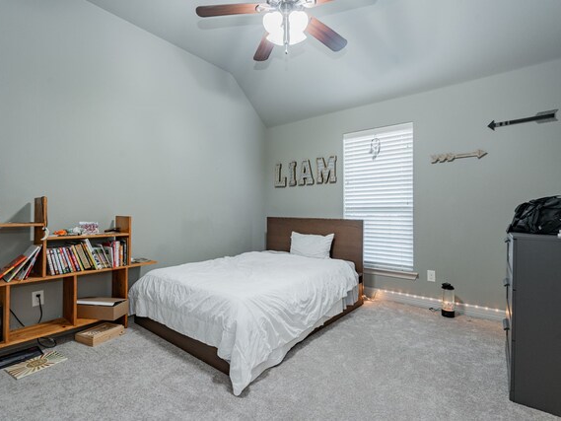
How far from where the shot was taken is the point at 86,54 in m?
2.71

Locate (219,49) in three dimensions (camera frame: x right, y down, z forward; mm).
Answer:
(-744, -1953, 3572)

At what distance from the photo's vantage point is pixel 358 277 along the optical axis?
3.35 metres

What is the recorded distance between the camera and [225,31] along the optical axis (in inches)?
129

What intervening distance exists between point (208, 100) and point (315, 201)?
200cm

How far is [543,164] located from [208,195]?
3.55m

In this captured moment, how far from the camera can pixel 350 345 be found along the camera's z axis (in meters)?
2.44

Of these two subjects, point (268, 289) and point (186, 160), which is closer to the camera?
point (268, 289)

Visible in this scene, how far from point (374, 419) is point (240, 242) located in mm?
2998

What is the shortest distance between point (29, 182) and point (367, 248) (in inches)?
141

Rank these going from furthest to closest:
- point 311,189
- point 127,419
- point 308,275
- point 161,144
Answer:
1. point 311,189
2. point 161,144
3. point 308,275
4. point 127,419

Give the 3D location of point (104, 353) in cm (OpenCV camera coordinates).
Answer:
(-138, 111, 228)

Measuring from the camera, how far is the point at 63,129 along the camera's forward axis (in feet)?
8.49

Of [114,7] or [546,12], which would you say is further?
[114,7]

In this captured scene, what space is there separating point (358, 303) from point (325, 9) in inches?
119

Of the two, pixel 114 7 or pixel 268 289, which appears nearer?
pixel 268 289

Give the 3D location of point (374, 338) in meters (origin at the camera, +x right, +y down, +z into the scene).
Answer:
(0.81, 1.12, 2.57)

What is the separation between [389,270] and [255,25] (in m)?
3.18

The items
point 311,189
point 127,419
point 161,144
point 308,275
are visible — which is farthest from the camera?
point 311,189

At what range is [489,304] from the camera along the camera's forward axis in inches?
119

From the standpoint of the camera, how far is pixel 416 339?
2.55m

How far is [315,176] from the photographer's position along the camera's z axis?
4249 millimetres

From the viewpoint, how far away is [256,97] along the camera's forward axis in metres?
4.31
